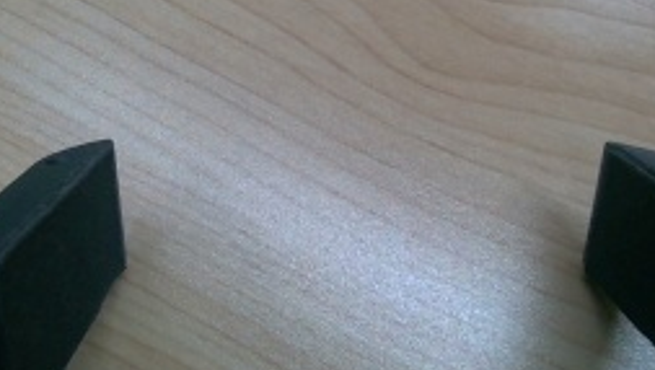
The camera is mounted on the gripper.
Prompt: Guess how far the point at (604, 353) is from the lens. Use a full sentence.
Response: From where the picture was taken, the point at (604, 353) is about 9.8 centimetres away.

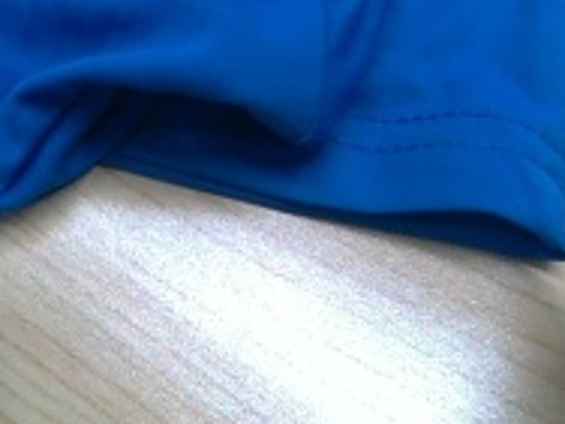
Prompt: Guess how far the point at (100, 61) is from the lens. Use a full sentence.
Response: From where the picture was taken, the point at (100, 61) is about 8.7 centimetres away.

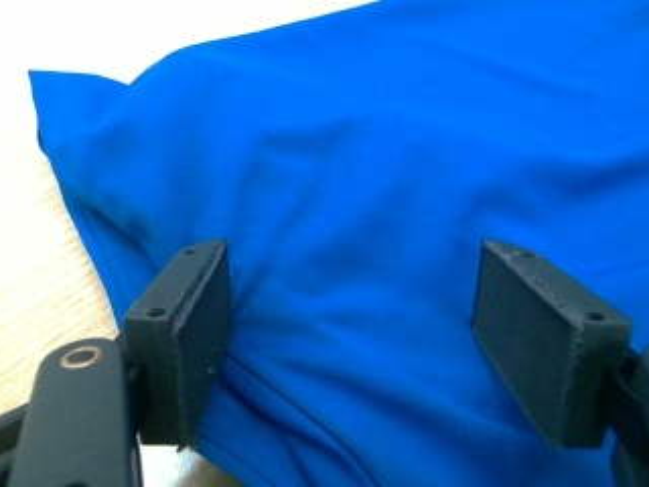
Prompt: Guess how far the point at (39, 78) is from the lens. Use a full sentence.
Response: From where the picture was taken, the point at (39, 78) is about 14.3 centimetres away.

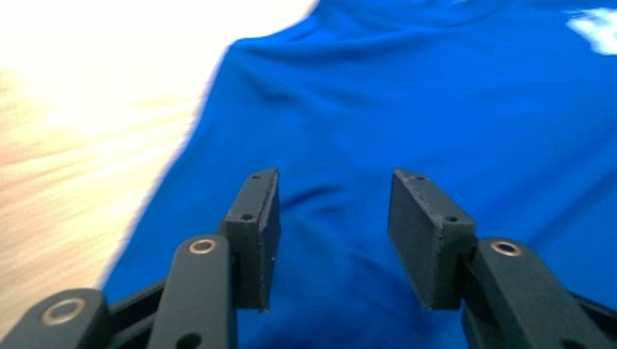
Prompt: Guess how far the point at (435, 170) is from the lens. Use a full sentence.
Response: From where the picture was taken, the point at (435, 170) is about 14.0 centimetres away.

